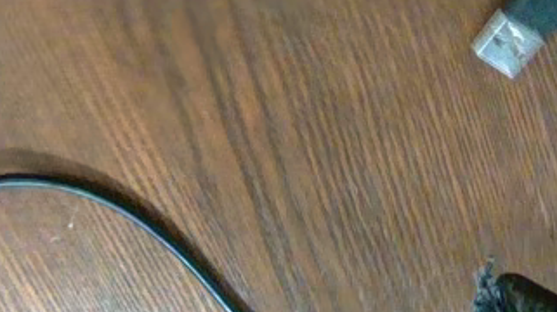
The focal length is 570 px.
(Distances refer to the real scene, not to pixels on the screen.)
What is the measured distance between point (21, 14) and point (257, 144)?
0.230 feet

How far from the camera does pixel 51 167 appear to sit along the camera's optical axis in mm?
144

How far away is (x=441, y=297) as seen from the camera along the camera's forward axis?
17.9cm

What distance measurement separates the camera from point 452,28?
15.9 cm

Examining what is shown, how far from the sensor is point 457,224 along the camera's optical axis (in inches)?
6.87

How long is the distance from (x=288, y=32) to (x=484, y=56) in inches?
2.23

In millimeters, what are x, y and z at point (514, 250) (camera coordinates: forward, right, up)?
(181, 71, -28)

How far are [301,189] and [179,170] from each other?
0.034 m

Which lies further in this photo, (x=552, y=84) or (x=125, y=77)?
(x=552, y=84)

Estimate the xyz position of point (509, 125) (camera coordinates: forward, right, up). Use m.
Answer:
(0.170, 0.067, 0.009)

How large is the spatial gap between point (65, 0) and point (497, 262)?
146mm

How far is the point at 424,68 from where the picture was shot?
6.31 inches

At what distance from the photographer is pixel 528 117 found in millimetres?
171

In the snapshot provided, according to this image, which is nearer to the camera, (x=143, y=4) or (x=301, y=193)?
(x=143, y=4)

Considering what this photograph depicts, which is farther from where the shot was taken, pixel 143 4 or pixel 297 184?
pixel 297 184

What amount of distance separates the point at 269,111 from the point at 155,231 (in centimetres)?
4.5

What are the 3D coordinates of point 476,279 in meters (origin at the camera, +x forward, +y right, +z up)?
(0.180, 0.059, -0.037)

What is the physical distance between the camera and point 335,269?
16.9 centimetres

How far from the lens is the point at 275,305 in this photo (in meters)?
0.168

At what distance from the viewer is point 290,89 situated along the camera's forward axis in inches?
6.03
